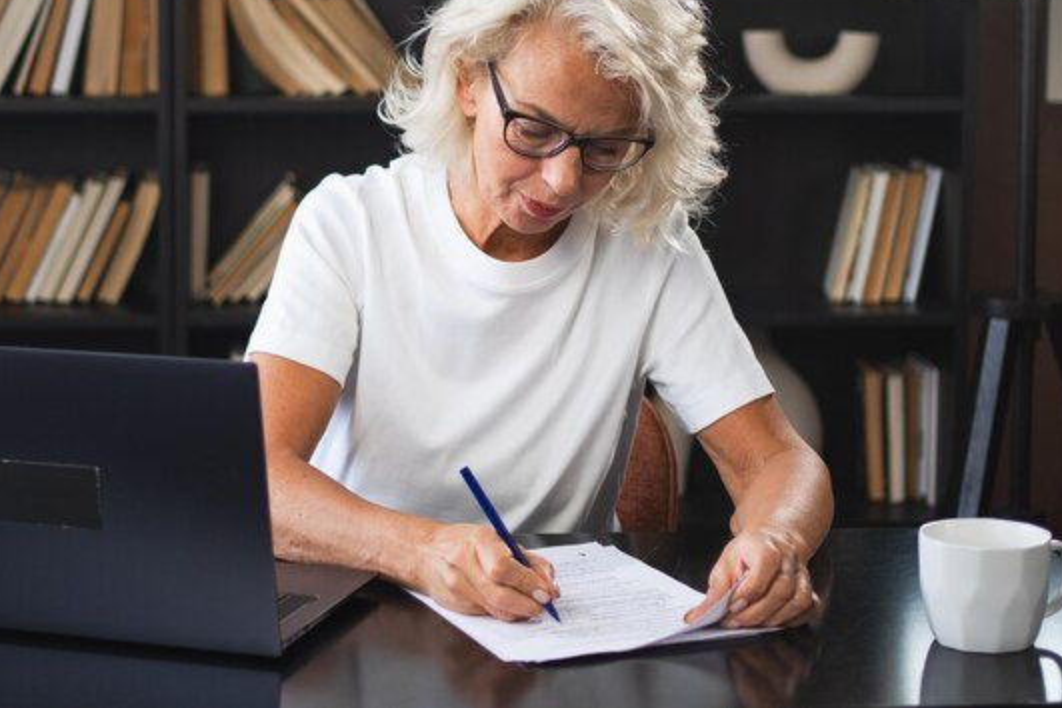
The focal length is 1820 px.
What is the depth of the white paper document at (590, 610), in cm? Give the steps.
Edges: (410, 593), (773, 628)
Physical span ≈ 29.8 cm
Span in the image = sqrt((773 - 410)^2 + (628 - 593)^2) = 365 px
Distance = focal length * physical span / span in the image = 1820 * 29.8 / 365 = 148.6 cm
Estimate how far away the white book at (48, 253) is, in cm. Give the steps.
Edges: (77, 193), (27, 302)
Physical span ≈ 24.1 cm
Span in the image = sqrt((77 - 27)^2 + (302 - 193)^2) = 120 px
Distance = focal length * physical span / span in the image = 1820 * 24.1 / 120 = 365.5 cm
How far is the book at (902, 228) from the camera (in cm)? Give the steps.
Edges: (918, 168), (889, 303)
Physical span ≈ 28.5 cm
Span in the image = sqrt((918 - 889)^2 + (303 - 168)^2) = 138 px
Distance = focal length * physical span / span in the image = 1820 * 28.5 / 138 = 375.9 cm
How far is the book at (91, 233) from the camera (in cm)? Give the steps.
Edges: (122, 174), (62, 303)
Physical span ≈ 28.5 cm
Span in the image = sqrt((122 - 62)^2 + (303 - 174)^2) = 142 px
Distance = focal length * physical span / span in the image = 1820 * 28.5 / 142 = 365.3 cm
